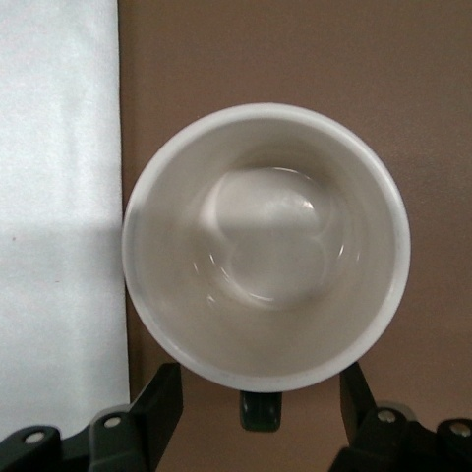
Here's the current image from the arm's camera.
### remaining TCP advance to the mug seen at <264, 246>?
Approximately 0.052m.

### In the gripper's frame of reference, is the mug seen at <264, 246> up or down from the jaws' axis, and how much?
Up by 0.049m.

